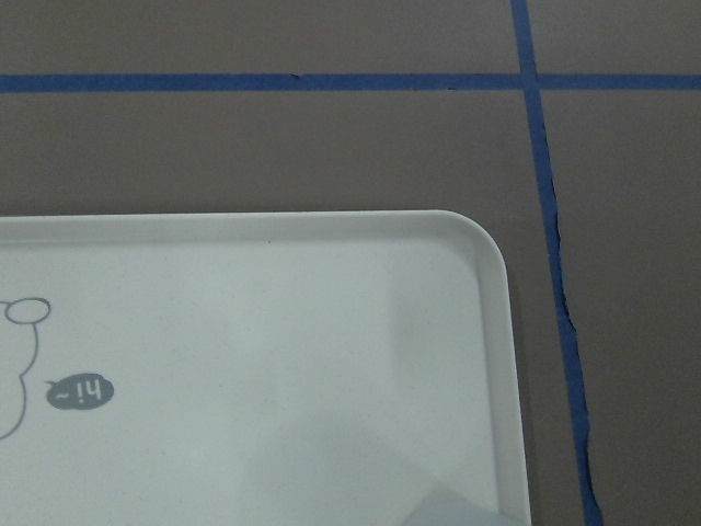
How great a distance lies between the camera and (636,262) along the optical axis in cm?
28.3

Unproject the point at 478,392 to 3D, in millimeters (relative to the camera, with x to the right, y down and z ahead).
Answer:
(64, 64, 257)

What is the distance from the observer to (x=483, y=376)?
25.9 centimetres

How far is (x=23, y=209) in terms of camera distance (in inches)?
9.55

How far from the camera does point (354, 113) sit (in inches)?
10.79

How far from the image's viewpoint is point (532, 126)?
11.32 inches

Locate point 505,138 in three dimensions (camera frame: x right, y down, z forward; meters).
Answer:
(0.086, -0.071, 0.284)

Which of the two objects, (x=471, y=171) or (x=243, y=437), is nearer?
(x=243, y=437)

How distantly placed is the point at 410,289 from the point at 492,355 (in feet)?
0.176

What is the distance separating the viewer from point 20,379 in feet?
0.752

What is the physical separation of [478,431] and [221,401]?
126 mm

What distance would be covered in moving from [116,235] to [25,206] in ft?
0.149

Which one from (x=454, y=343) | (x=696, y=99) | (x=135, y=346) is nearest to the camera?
(x=135, y=346)

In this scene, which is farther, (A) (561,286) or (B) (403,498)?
(A) (561,286)

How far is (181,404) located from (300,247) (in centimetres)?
9.4

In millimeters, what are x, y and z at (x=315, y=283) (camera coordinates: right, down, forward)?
(-18, 9, 255)

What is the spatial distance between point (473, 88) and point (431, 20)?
46 millimetres

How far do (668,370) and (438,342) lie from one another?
0.425 ft

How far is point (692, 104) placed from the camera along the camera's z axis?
1.001 feet

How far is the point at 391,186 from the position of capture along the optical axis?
0.886ft

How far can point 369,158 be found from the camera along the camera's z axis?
0.889 feet

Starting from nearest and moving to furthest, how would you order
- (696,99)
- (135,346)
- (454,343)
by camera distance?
(135,346) < (454,343) < (696,99)
